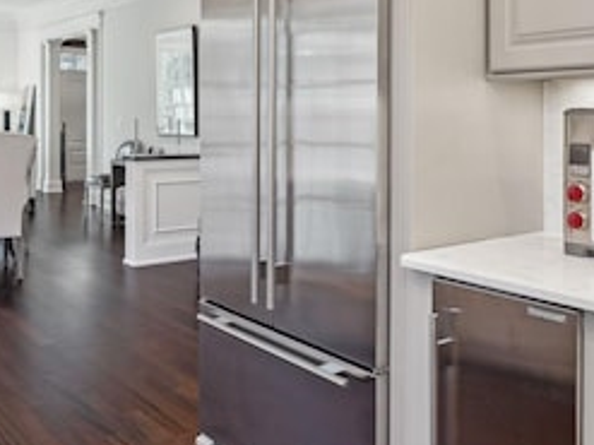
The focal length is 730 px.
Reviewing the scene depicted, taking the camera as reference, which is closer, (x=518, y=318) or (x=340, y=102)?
(x=518, y=318)

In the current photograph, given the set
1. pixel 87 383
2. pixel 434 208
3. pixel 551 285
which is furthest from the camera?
pixel 87 383

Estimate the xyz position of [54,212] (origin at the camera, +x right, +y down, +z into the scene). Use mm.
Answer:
(-2830, -145, 8537)

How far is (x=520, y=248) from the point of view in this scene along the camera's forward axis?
6.57ft

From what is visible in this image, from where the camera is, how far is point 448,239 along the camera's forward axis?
1987mm

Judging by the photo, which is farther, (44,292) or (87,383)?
(44,292)

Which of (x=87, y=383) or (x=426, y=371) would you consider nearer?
(x=426, y=371)

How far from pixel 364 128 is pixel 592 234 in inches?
24.4

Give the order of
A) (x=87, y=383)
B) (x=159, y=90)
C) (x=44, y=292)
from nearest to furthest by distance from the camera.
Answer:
(x=87, y=383) < (x=44, y=292) < (x=159, y=90)

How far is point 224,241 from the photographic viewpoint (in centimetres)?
248

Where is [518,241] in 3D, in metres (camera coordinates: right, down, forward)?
(0.62, 0.04, 2.10)

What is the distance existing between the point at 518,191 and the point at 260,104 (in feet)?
2.64

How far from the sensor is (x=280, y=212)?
2.20 metres

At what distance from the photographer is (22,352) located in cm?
381

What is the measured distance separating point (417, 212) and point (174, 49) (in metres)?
5.96

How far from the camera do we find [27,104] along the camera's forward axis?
1055 cm

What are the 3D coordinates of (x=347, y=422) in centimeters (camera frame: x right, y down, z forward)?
(13, 52, 209)

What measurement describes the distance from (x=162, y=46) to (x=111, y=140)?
172 cm

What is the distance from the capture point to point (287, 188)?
2.18 metres

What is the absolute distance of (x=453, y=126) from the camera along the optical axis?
1.95m

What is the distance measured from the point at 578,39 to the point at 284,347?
120cm

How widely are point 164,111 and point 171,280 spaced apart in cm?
287

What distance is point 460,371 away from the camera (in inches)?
71.2
